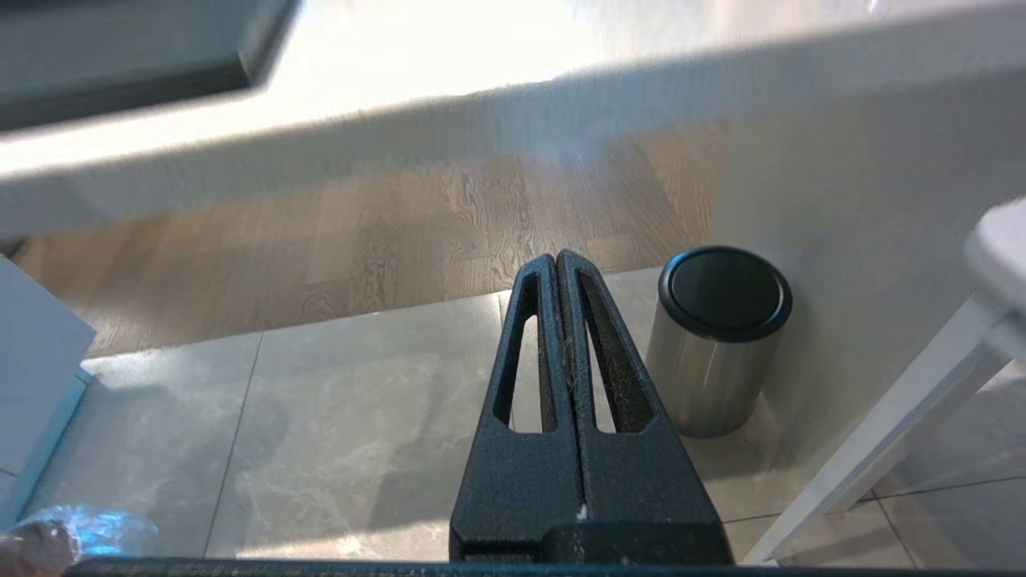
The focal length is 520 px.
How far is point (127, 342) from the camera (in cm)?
126.5
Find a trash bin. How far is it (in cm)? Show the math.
Pixel: (725, 291)
Edge pixels: (654, 320), (768, 363)
Span in the image = √((768 − 654)² + (363 − 320)²) = 122 px
Physical span ≈ 18.5 cm
Distance from the camera = focal length × physical span ÷ span in the image = 520 × 18.5 ÷ 122 = 78.9 cm
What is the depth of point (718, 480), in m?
0.90
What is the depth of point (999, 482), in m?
0.86
